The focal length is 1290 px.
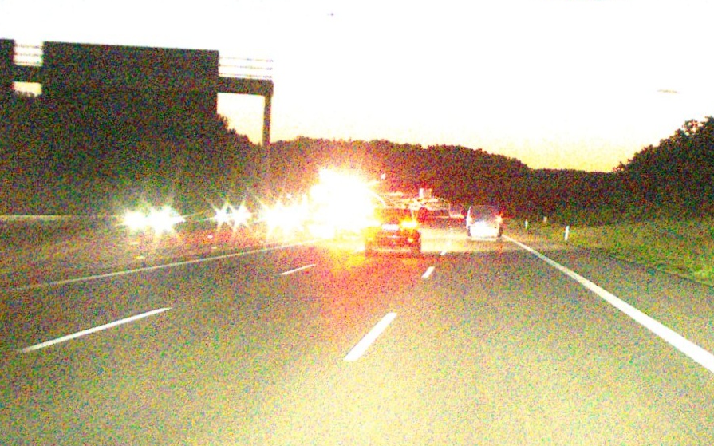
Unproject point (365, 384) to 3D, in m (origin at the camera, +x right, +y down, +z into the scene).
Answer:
(0.09, 1.37, 11.55)

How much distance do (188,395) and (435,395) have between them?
2026 mm

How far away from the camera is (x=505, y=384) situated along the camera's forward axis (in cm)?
1163

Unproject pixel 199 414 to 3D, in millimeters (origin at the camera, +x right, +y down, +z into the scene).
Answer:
(-1160, 1364, 9853)

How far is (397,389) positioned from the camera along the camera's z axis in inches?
441

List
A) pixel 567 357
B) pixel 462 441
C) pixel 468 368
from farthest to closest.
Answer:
pixel 567 357 > pixel 468 368 > pixel 462 441

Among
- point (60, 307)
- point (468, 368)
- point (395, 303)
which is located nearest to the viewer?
point (468, 368)

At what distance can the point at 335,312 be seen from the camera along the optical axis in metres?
19.9

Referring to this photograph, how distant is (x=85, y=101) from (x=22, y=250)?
40395mm

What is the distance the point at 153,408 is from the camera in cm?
1022

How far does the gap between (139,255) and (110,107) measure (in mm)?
31752

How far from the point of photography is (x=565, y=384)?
11502 mm

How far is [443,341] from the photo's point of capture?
15350mm

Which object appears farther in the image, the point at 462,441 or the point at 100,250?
the point at 100,250

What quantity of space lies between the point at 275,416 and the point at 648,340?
289 inches

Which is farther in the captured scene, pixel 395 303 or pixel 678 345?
pixel 395 303

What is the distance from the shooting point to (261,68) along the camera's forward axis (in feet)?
217

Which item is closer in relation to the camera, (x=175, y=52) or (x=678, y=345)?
(x=678, y=345)

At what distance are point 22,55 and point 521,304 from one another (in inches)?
1979

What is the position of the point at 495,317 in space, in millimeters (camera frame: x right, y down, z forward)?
(2035, 1344, 18994)

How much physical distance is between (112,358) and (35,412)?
10.9ft

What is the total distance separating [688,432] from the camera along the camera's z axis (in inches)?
352

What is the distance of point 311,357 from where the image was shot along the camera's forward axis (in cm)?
1372
